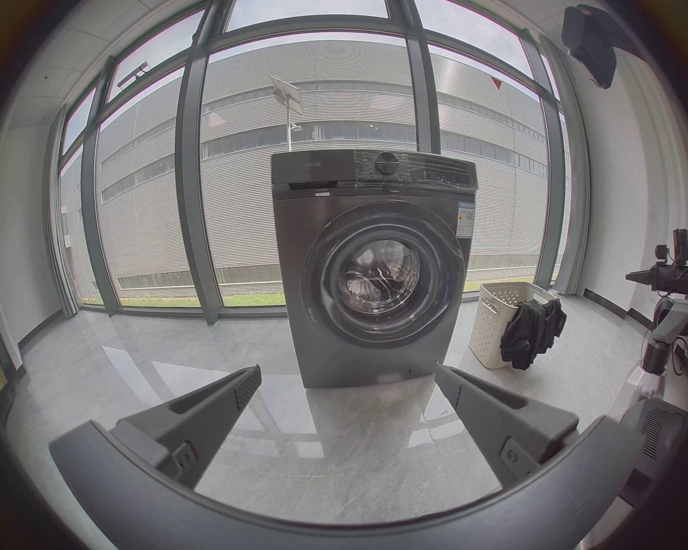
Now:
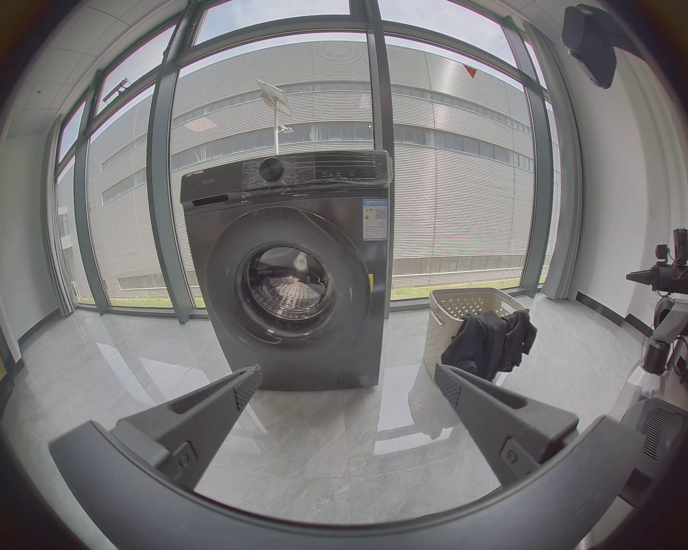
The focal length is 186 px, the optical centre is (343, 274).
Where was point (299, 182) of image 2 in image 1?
[412, 180]
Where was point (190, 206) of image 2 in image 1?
[284, 189]
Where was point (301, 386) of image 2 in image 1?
[372, 380]
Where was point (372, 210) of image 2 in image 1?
[465, 212]
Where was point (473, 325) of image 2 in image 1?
[526, 310]
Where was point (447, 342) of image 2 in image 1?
[502, 327]
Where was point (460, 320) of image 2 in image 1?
[515, 307]
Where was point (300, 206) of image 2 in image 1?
[410, 202]
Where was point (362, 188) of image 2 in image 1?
[460, 192]
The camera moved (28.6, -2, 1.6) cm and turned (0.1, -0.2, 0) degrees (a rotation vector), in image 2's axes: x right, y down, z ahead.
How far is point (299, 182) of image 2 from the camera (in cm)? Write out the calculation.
Match in image 1: (412, 180)
Lens distortion: too large to triangulate
Estimated depth ≈ 41.7 cm
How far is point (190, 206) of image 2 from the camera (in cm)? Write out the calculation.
Match in image 1: (284, 189)
Lens distortion: too large to triangulate
Estimated depth ≈ 41.5 cm
